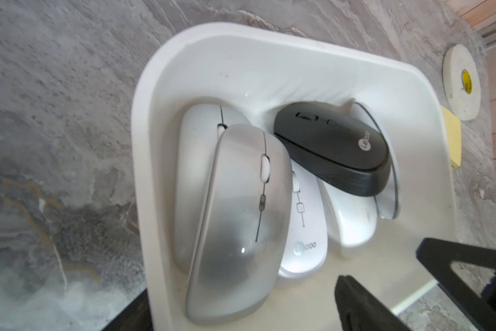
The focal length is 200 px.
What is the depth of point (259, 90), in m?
0.133
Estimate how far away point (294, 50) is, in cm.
10.7
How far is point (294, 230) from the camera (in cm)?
13.3
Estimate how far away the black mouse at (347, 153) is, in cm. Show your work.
Physical size ≈ 8.6 cm
Opposite edges: (275, 117), (389, 174)
Apparent size = √((389 - 275)² + (174 - 117)²) = 127 px
Depth = focal length · physical size / apparent size = 200 · 8.6 / 127 = 13.5 cm
